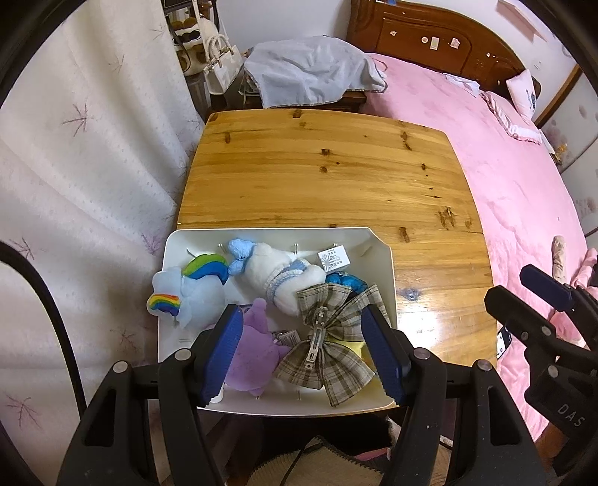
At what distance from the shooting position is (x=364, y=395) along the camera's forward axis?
27.5 centimetres

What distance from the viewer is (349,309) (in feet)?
0.912

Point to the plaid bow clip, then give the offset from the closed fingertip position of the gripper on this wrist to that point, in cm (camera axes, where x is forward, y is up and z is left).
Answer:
(326, 335), offset (14.0, -7.1, -3.2)

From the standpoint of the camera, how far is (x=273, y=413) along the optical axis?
225 millimetres

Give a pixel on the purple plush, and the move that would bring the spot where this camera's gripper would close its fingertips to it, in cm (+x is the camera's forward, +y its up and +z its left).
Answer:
[250, 355], offset (12.1, -9.2, 5.9)

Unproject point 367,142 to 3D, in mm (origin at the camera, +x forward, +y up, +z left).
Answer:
(491, 259, -161)

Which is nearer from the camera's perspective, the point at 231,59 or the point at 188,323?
the point at 188,323

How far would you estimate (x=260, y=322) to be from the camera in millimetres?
277

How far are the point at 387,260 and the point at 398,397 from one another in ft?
0.818

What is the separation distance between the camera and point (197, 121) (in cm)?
61.3

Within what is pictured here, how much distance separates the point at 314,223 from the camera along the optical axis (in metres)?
0.411

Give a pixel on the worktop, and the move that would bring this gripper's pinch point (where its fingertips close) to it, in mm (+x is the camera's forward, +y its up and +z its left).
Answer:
[321,172], offset (321, 195, -44)

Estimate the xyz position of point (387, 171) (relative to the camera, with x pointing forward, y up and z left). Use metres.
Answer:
(0.461, 0.176, -0.193)

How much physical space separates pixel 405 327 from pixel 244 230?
12.09 inches

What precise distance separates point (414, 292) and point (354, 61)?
928 millimetres

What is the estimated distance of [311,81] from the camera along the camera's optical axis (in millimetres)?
736

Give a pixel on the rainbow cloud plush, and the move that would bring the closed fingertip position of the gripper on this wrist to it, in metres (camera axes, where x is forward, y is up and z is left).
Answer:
(187,288), offset (0.129, -0.013, 0.141)

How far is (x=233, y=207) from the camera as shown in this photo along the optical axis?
41.8cm

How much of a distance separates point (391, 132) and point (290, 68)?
1.803 feet

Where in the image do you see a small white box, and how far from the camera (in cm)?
(333, 259), 33.7 cm

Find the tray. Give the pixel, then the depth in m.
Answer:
(387,269), 0.296 m

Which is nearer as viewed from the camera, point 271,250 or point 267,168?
point 271,250
